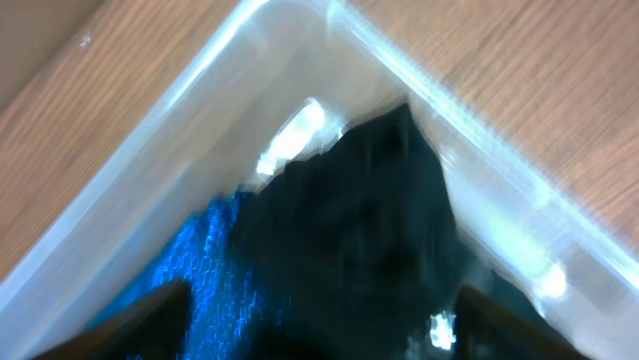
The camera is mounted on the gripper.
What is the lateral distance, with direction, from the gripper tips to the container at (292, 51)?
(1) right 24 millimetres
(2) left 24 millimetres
(2) left 24 millimetres
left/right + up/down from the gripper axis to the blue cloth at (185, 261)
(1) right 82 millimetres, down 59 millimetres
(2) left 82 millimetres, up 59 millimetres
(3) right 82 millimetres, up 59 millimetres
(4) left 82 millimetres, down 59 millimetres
(4) left 82 millimetres, down 59 millimetres
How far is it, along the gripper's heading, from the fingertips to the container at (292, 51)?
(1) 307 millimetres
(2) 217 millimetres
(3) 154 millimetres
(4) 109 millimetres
(2) 217 millimetres
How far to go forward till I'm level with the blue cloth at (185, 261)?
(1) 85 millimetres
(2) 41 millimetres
(1) 85 millimetres
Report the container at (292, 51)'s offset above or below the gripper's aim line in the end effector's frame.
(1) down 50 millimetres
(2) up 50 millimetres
(2) up 50 millimetres
